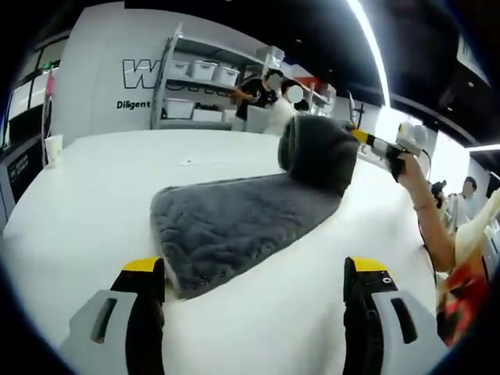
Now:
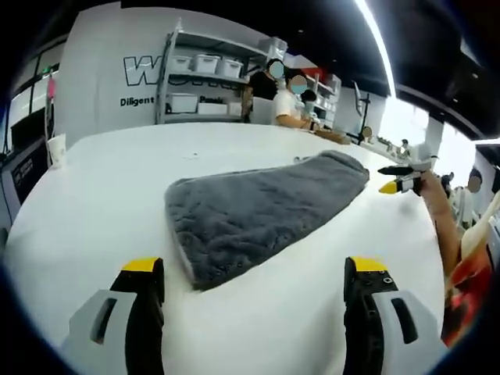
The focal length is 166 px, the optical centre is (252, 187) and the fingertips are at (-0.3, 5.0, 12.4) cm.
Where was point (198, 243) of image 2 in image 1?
[181, 253]
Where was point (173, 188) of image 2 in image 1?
[158, 197]
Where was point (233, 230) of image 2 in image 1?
[217, 239]
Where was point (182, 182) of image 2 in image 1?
[168, 190]
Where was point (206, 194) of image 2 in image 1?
[191, 204]
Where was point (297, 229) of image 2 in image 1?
[280, 238]
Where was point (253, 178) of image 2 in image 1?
[238, 187]
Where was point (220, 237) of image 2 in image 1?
[204, 247]
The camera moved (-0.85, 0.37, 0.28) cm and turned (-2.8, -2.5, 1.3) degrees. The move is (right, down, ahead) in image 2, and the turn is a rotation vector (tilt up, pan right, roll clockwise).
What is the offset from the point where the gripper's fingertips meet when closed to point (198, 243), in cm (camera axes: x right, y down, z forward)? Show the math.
Match in image 1: (181, 253)
Lens distortion: too large to triangulate
Depth by eye: about 13.9 cm
Right of the camera: about -5.0 cm
Down from the camera: about 5.1 cm
From the fingertips = (right, down, depth) - fingertips = (-5.0, 5.1, 13.9) - (-0.3, 5.0, 12.4) = (-4.7, 0.1, 1.5) cm
Between the fingers? maybe
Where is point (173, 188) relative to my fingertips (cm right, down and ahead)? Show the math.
Match in image 1: (158, 197)
Lens distortion: too large to triangulate
Depth by eye: about 21.8 cm
Right of the camera: about -11.4 cm
Down from the camera: about 0.2 cm
From the fingertips = (right, down, depth) - fingertips = (-11.4, 0.2, 21.8) - (-0.3, 5.0, 12.4) = (-11.1, -4.8, 9.4) cm
Between the fingers? no
